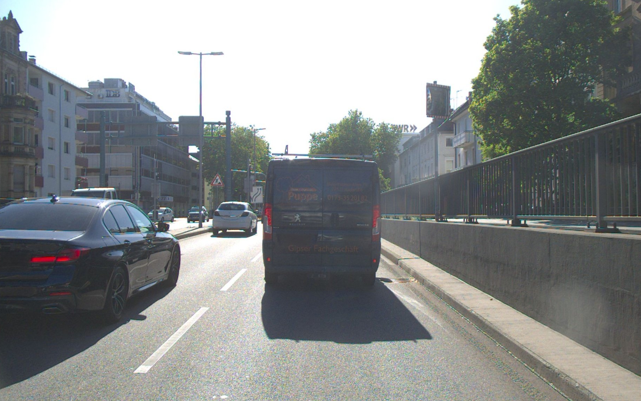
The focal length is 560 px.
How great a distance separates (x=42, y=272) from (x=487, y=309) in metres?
5.18

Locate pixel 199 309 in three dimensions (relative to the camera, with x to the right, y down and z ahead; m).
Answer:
(-1.68, 1.44, 7.86)

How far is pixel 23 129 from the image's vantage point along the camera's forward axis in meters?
50.6

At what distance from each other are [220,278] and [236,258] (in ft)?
12.8

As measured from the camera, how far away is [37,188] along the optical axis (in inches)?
2218

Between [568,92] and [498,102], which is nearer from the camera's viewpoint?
[568,92]

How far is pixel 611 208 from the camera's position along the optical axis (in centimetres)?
559

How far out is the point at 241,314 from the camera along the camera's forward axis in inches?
298

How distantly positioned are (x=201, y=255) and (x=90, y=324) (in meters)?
9.42

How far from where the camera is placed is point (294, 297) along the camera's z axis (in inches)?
349

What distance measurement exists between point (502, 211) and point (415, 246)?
5.82 metres

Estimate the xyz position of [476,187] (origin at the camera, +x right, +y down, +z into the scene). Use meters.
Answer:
(2.83, -0.22, 10.21)

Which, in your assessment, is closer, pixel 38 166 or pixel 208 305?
pixel 208 305

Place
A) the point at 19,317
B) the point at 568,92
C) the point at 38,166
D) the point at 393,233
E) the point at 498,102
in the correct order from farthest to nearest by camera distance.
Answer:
the point at 38,166 → the point at 498,102 → the point at 568,92 → the point at 393,233 → the point at 19,317

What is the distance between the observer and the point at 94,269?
6149mm

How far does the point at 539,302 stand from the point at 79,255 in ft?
16.8

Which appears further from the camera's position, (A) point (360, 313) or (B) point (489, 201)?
(B) point (489, 201)

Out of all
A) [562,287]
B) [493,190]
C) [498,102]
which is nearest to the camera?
[562,287]

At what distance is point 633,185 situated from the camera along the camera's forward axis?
5212mm

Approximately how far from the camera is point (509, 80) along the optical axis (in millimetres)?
28090

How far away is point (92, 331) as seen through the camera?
20.5ft

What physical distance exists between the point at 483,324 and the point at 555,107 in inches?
859

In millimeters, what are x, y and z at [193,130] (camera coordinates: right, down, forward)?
(-8821, -4594, 39275)
